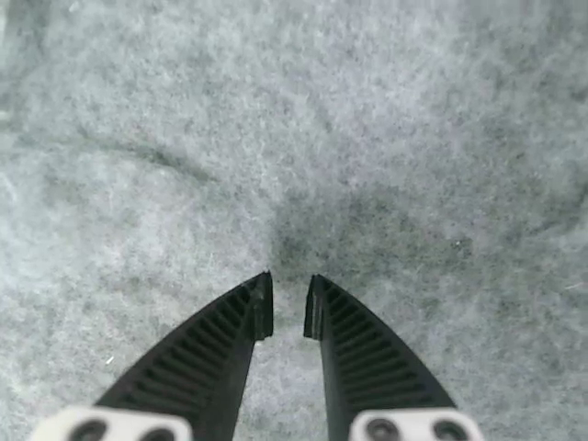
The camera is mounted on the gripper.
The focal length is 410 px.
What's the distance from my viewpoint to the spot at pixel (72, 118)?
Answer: 119mm
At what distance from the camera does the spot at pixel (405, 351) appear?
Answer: 93mm
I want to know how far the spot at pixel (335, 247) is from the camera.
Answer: 127mm
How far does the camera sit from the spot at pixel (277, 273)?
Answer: 129mm
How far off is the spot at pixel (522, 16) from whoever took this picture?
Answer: 112mm
